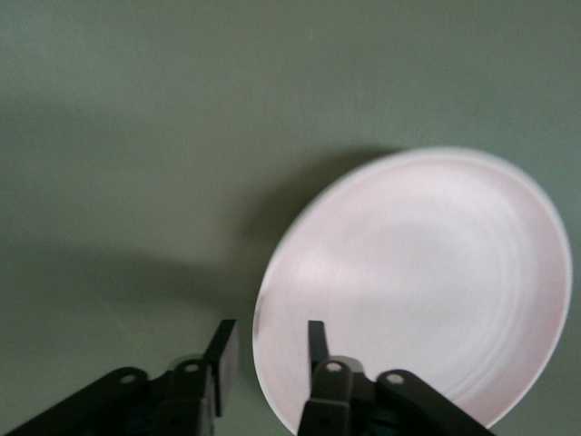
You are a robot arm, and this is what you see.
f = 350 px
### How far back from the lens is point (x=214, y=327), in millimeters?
about 215mm

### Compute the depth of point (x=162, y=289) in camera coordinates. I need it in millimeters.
about 204mm

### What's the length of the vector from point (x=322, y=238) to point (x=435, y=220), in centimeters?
about 6.9cm

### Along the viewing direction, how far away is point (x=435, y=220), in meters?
about 0.204m

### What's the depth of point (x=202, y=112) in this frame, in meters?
about 0.187m

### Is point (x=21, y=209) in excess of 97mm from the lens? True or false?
true

